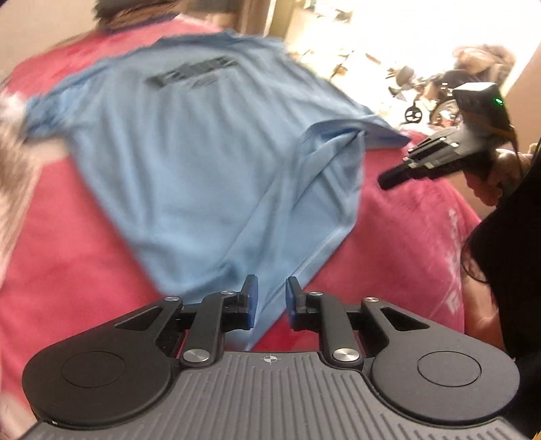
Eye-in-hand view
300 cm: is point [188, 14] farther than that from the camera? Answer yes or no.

No

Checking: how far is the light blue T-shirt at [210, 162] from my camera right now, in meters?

Around 0.270 m

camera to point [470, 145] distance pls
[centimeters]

Around 20.2 cm

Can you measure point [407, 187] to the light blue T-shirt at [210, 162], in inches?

Around 10.9 in

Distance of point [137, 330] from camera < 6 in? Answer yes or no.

Yes

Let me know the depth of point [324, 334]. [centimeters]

Around 7.1 cm

